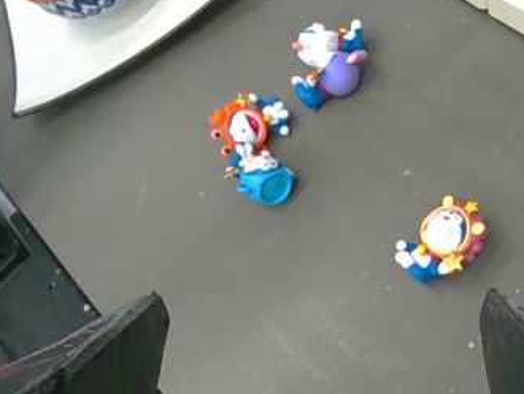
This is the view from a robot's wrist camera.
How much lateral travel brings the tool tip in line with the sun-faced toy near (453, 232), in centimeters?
right: 6.2
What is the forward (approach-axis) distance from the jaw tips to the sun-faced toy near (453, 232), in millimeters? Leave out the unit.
118
